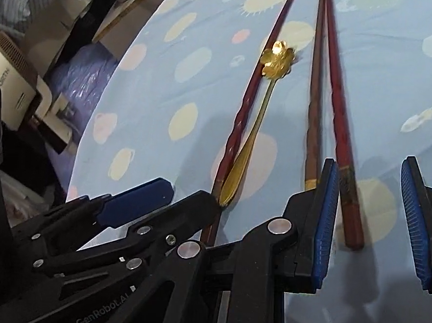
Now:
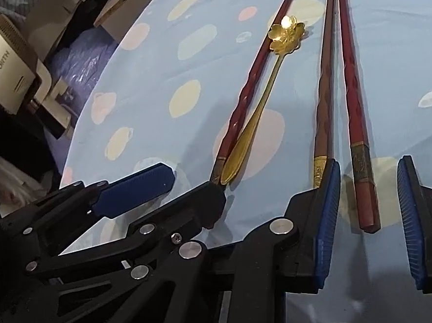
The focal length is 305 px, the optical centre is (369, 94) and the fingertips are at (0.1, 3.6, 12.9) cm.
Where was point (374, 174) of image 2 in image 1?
[360, 195]
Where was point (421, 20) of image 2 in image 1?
[406, 43]
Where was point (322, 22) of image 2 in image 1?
[311, 47]
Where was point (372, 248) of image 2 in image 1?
[357, 264]
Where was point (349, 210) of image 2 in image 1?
[338, 226]
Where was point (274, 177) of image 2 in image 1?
[268, 198]
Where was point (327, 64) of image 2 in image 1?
[316, 90]
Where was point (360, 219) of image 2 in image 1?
[346, 237]
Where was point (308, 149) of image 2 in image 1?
[299, 173]
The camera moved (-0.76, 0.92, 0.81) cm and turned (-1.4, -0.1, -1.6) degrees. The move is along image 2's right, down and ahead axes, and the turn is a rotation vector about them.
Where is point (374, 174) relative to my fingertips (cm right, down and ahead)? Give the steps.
Same point in image 1: (360, 195)
Lens distortion: small
With the camera's turn undone = (360, 195) rotated by (1.4, 0.1, 1.6) degrees = (358, 187)
Disparity in x = 358 - 374 = -16 px
Pixels from centre = 358 - 369 = -11 px
Depth = (focal length · move right - pixels from centre · move ahead) / disparity = (305 · (-0.76) - (-11) · 0.81) / (-16) = (-231.8 - (-8.91)) / (-16) = -222.89 / (-16) = 13.9 cm
Right of the camera = (x - centre x) · depth / focal length = (374 - 369) · 13.9 / 305 = 0.2 cm
Down from the camera = (y - centre y) · depth / focal length = (174 - 94) · 13.9 / 305 = 3.6 cm
Offset = (right, down, depth) - fingertips = (0.2, 3.6, 13.9) - (0.1, 3.6, 12.9) = (0.1, 0.0, 1.0) cm
Is that point where the fingertips would close? maybe
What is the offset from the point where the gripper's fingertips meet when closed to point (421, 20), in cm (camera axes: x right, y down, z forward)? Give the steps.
Same point in image 1: (406, 43)
Lens distortion: too large to triangulate
Depth ≈ 18.3 cm
Right of the camera ≈ 3.2 cm
Down from the camera ≈ -4.6 cm
Offset = (right, down, depth) - fingertips = (3.2, -4.6, 18.3) - (0.1, 3.6, 12.9) = (3.1, -8.2, 5.4) cm
Is that point where the fingertips would close? no
